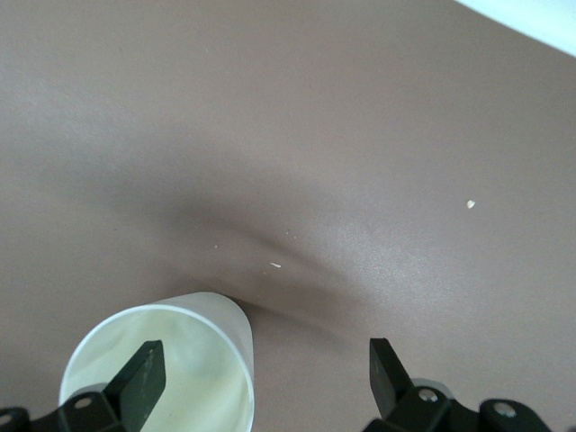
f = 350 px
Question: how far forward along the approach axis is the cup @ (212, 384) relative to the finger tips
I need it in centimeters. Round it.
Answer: Close to 4 centimeters.

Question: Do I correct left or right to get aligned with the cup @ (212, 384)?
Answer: Easy: left.

